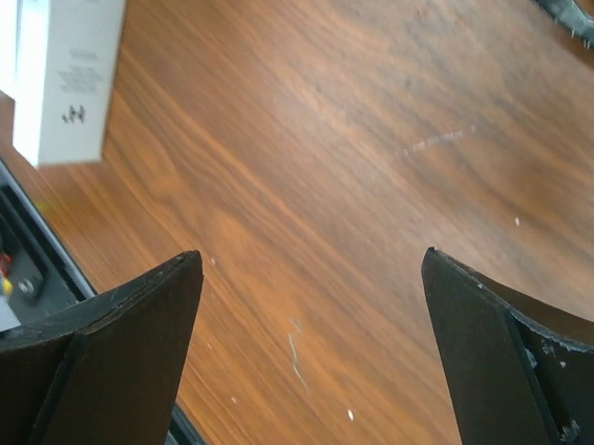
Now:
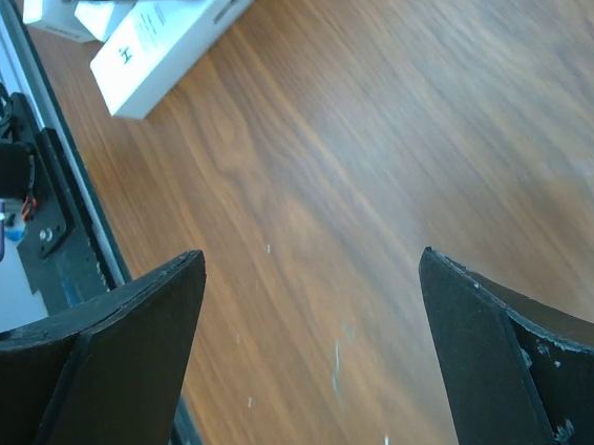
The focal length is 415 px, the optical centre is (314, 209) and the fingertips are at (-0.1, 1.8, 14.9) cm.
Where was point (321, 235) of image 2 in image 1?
[253, 242]
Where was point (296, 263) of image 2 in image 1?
[239, 271]
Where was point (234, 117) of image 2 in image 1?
[153, 144]
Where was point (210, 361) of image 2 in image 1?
[193, 371]
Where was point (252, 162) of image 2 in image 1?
[179, 185]
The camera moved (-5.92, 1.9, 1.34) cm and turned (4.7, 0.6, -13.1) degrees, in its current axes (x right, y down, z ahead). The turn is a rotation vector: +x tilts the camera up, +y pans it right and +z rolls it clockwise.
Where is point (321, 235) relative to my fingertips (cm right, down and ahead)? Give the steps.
Match in image 1: (253, 242)
Lens distortion: small
Corrected for the turn = (253, 242) rotated by (-4.7, -0.6, 13.1) degrees = (238, 261)
Parallax in x = 238 - 321 = -83 px
Pixels from centre = 238 - 314 = -76 px
Depth = (focal length * move right - pixels from centre * move ahead) / parallax = (415 * (-5.92) - (-76) * 1.34) / (-83) = (-2456.8 - (-101.84)) / (-83) = -2354.96 / (-83) = 28.4 cm
Right of the camera = (x - centre x) * depth / focal length = (321 - 314) * 28.4 / 415 = 0.5 cm
Down from the camera = (y - centre y) * depth / focal length = (235 - 209) * 28.4 / 415 = 1.8 cm
From the fingertips = (right, down, depth) - fingertips = (0.5, 1.8, 28.4) - (-0.1, 1.8, 14.9) = (0.6, 0.0, 13.5) cm
Between the fingers? no
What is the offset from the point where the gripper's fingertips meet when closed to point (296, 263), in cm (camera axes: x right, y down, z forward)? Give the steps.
Match in image 1: (239, 271)
Lens distortion: small
Corrected for the turn = (239, 271) rotated by (-4.7, -0.6, 13.1) degrees = (217, 287)
Parallax in x = 217 - 296 = -79 px
Pixels from centre = 217 - 314 = -97 px
Depth = (focal length * move right - pixels from centre * move ahead) / parallax = (415 * (-5.92) - (-97) * 1.34) / (-79) = (-2456.8 - (-129.98)) / (-79) = -2326.82 / (-79) = 29.5 cm
Right of the camera = (x - centre x) * depth / focal length = (296 - 314) * 29.5 / 415 = -1.3 cm
Down from the camera = (y - centre y) * depth / focal length = (263 - 209) * 29.5 / 415 = 3.8 cm
From the fingertips = (right, down, depth) - fingertips = (-1.3, 3.8, 29.5) - (-0.1, 1.8, 14.9) = (-1.2, 2.0, 14.6) cm
Between the fingers? no
